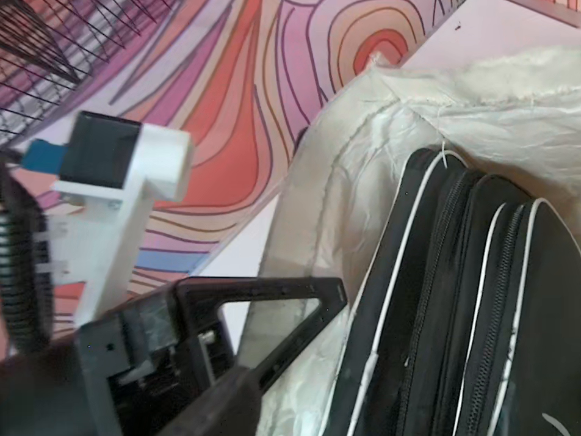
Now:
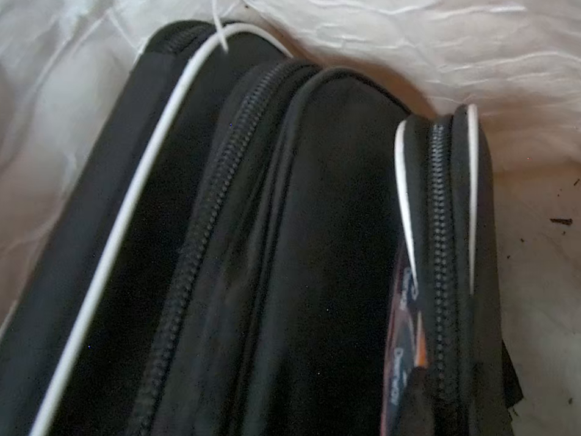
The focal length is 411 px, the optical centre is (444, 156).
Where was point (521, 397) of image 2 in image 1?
out of view
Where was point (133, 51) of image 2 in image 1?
[391, 161]
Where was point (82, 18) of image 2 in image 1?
[376, 149]
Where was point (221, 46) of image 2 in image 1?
[438, 163]
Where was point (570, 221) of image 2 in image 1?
out of view
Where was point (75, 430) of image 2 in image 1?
[392, 328]
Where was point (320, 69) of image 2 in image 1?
[482, 175]
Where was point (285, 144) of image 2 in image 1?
[471, 213]
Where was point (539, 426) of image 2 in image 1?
out of view
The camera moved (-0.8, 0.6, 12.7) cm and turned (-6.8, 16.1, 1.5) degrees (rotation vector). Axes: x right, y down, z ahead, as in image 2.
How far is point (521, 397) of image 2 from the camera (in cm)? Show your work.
In image 1: out of view, so can't triangulate
Depth ≈ 22.4 cm
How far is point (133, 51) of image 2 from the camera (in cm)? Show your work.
In image 1: (391, 161)
Lens distortion: small, but non-square pixels can throw off triangulation
Depth ≈ 14.1 cm
